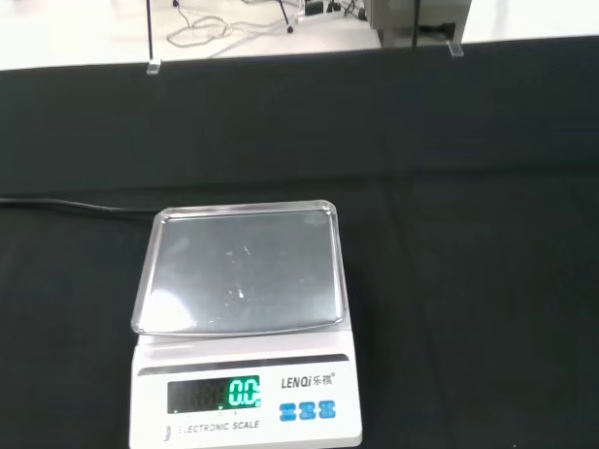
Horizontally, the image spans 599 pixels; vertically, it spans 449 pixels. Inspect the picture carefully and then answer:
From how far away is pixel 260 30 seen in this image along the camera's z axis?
2.808 meters

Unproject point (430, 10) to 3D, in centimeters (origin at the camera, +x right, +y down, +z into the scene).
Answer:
(52.9, -86.8, 241.1)

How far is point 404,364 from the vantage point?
0.551 metres

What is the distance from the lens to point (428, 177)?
2.447ft

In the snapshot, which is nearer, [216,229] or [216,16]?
[216,229]

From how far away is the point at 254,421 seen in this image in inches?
19.20

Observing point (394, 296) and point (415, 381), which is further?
point (394, 296)

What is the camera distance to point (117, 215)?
71.1cm

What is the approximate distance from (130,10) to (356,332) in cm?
281.9

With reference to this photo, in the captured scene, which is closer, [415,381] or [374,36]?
[415,381]

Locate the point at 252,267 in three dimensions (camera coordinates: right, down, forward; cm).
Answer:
(-4.4, 4.0, 55.7)

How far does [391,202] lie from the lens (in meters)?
0.714

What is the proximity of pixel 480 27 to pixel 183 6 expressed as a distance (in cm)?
162.8

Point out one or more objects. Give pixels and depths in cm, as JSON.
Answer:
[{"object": "scale", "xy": [241, 327], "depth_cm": 51.3}]

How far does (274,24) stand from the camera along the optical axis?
2.846m

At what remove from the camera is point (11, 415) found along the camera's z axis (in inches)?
20.69

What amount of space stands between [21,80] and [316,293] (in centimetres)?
68.3

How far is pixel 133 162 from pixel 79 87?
0.748 ft
